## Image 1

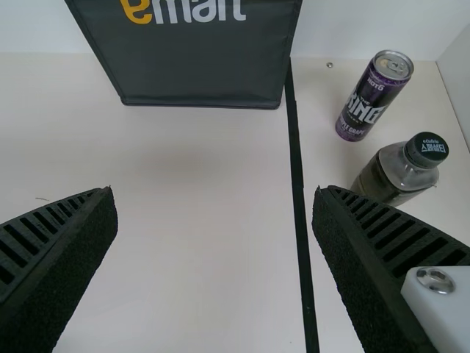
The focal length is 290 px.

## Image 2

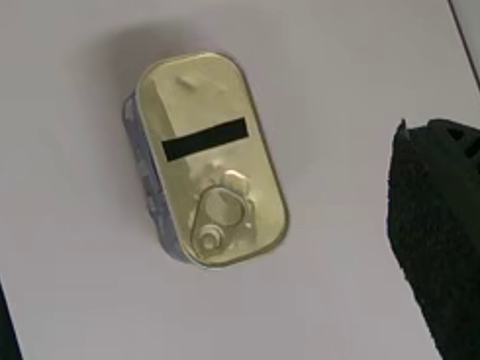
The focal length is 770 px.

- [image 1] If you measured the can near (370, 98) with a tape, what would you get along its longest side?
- About 15.4cm
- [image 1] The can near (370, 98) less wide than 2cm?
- No
